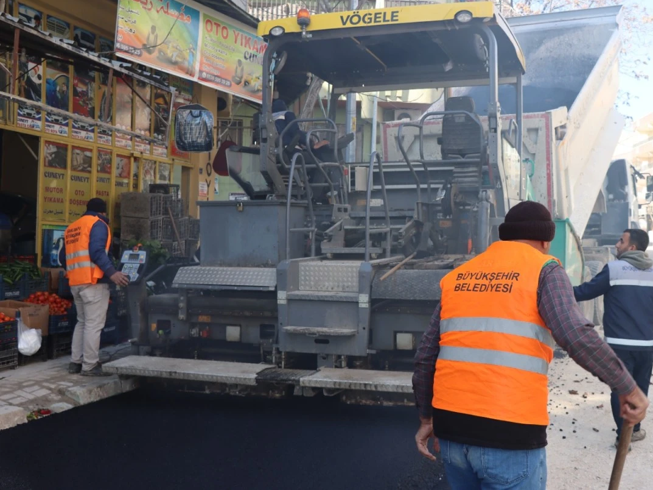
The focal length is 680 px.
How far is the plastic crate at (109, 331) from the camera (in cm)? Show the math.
Endpoints: (109, 318), (108, 345)
Real size: about 29.7 cm
Size in pixels = sqrt((109 - 108)^2 + (345 - 318)^2) = 27 px
Depth = focal length * real size / size in pixels = 680 * 29.7 / 27 = 748.0 cm
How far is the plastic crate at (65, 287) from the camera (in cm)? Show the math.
Endpoints: (60, 272), (67, 299)
Real size: about 30.3 cm
Size in pixels = sqrt((67 - 60)^2 + (299 - 272)^2) = 28 px
Depth = focal length * real size / size in pixels = 680 * 30.3 / 28 = 735.9 cm
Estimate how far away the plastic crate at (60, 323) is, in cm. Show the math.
Endpoints: (48, 322), (75, 322)
Real size: about 27.9 cm
Size in pixels = 75 - 48 = 27 px
Depth = focal length * real size / size in pixels = 680 * 27.9 / 27 = 702.7 cm
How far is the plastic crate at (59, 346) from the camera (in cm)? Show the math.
Endpoints: (57, 333), (57, 358)
Real size: about 25.9 cm
Size in pixels = 358 - 333 = 25 px
Depth = focal length * real size / size in pixels = 680 * 25.9 / 25 = 704.5 cm
